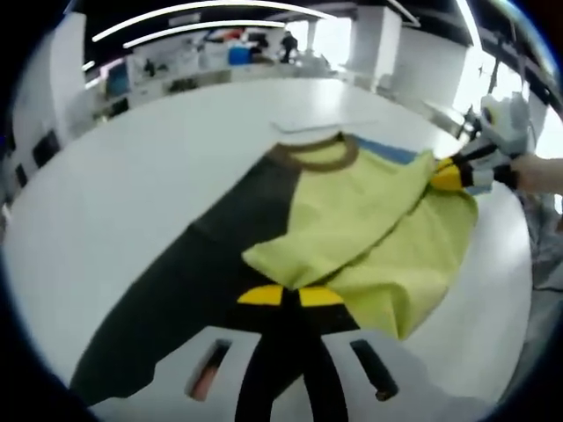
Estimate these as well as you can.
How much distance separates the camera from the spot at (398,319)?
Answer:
Approx. 9.0 cm.
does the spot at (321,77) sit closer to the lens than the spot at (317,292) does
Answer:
No.
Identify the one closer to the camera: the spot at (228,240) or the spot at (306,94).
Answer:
The spot at (228,240).
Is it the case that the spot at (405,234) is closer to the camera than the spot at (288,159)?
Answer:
Yes.
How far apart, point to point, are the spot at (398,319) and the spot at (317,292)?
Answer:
Approx. 6.1 cm.
